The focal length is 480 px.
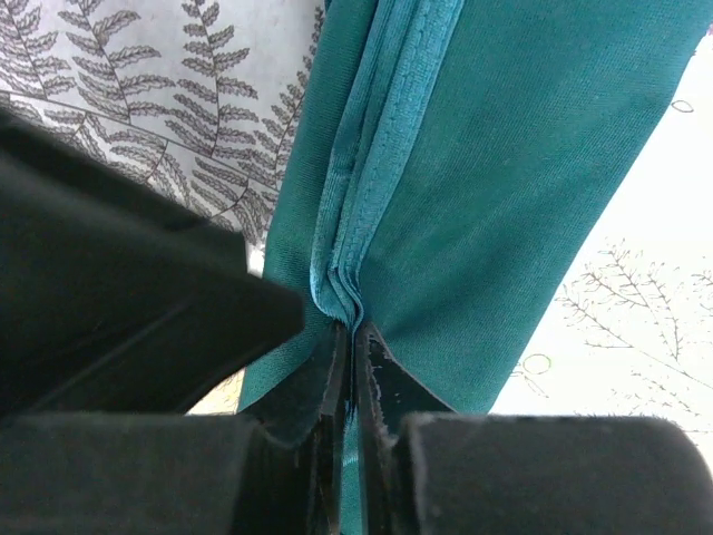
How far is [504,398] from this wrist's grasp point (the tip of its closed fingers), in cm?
5.7

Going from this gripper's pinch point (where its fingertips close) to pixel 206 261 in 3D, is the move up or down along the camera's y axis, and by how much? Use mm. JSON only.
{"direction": "up", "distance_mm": 21}

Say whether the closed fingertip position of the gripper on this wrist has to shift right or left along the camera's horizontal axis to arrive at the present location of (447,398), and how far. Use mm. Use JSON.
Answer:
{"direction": "right", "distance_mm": 29}

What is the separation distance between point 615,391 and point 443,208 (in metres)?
0.086

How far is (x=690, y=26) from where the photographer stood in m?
0.109

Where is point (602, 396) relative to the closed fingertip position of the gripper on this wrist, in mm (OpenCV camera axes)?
(82, 22, 7)

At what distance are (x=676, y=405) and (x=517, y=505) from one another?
0.521 feet

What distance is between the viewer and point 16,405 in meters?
0.072

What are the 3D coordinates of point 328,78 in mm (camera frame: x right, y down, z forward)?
(-7, -47, 121)

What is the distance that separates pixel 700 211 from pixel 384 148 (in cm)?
8.7

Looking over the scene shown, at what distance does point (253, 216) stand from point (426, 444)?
12.0 centimetres

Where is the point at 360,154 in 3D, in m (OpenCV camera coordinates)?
(0.001, -0.029, 0.124)

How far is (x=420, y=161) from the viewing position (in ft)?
0.410

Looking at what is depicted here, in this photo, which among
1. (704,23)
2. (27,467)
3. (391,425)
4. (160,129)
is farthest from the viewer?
(160,129)

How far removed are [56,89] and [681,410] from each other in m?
0.214

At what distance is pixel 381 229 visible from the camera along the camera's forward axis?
0.133m

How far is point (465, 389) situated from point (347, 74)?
95mm

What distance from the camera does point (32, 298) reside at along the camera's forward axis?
71 mm

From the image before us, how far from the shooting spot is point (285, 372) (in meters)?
0.149

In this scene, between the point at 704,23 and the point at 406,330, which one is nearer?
the point at 704,23

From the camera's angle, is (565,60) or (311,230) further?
(311,230)

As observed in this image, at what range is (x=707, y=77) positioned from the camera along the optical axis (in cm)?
11.6

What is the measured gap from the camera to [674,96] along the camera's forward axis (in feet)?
0.389

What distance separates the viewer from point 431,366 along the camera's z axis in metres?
0.145

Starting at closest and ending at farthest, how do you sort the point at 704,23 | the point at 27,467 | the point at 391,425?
1. the point at 27,467
2. the point at 391,425
3. the point at 704,23

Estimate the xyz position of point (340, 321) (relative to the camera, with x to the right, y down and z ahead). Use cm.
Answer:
(-0.5, 1.6, 13.8)
